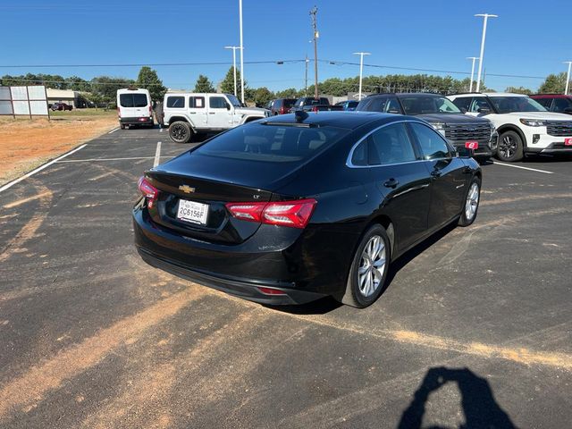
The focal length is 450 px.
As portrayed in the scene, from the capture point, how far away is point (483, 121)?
10.9 meters

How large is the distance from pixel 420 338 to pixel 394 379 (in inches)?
23.2

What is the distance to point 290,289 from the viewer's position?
3125mm

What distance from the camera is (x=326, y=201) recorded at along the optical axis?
3.22 m

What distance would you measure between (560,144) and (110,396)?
12794 mm

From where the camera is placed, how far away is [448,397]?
8.86 feet

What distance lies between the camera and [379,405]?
2.62m

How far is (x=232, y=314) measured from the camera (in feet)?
12.2

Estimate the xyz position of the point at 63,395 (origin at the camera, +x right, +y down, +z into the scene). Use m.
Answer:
(-1.34, 1.09, 2.72)

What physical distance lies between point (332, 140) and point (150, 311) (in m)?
2.08

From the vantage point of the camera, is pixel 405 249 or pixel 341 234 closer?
pixel 341 234

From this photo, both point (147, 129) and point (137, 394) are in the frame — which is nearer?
point (137, 394)

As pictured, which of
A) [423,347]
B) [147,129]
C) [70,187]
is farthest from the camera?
[147,129]

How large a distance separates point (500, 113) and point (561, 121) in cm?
188

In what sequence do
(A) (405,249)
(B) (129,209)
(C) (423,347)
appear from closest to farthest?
(C) (423,347) → (A) (405,249) → (B) (129,209)

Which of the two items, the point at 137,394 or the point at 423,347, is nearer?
the point at 137,394

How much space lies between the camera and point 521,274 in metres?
4.54

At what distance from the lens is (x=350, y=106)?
2744 centimetres

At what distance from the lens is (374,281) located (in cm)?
389

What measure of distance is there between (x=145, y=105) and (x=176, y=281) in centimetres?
2646

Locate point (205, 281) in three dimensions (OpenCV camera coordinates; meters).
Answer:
(-0.60, 0.50, 3.36)

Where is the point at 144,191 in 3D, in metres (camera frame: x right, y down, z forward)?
(-1.19, -0.19, 3.81)

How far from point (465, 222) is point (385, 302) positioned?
2788 millimetres
